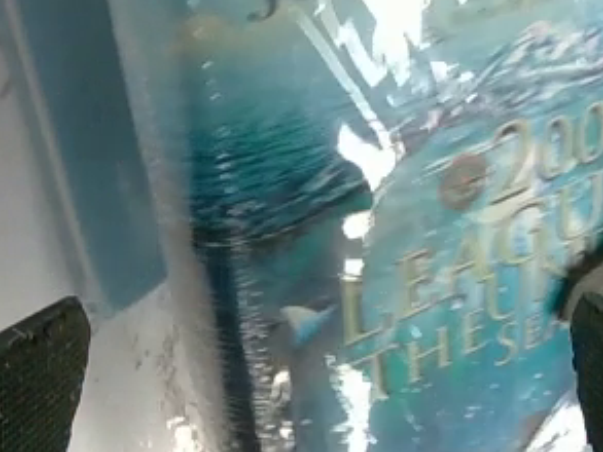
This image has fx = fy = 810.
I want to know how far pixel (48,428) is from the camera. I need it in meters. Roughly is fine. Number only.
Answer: 0.13
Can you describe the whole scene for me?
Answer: A close, slightly blurry view shows a glossy cover with a sea picture and raised lettering, with bright glare across it. A pale surface and a flat blue strip are on the left, and dark textured gripper fingers poke in at the lower left and right edges.
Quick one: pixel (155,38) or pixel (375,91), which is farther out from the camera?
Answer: pixel (375,91)
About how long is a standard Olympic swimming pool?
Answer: A standard Olympic swimming pool is 50 metres long.
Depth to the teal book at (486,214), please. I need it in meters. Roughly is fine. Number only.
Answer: 0.18
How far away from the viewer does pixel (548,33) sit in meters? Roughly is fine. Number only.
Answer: 0.17
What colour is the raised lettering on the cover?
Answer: Pale gold
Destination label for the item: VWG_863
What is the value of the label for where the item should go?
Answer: The item's destination label is VWG_863.
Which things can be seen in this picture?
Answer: Book, blue strip, pale surface, gripper fingers
